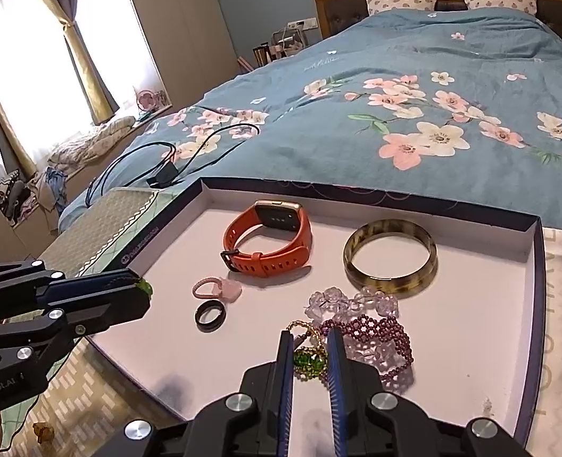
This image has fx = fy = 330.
Is the surface at <543, 333> less than 9 inches away from where the picture was taken?

yes

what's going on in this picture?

black robot gripper arms reach over a shallow white tray of jewelry and a smartwatch, with a bed behind it.

Would you say the surface at <511, 431> is behind the surface at <66, 455>, depth-wise, from the camera's view?

no

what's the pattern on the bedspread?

pink and white flowers

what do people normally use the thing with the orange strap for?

telling time and tracking fitness

Tell me which of the surface at <558, 226> and the purple beadwork at <381, 342> is more distant from the lens. Tell me briefly.

It's the surface at <558, 226>.

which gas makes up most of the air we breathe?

nitrogen

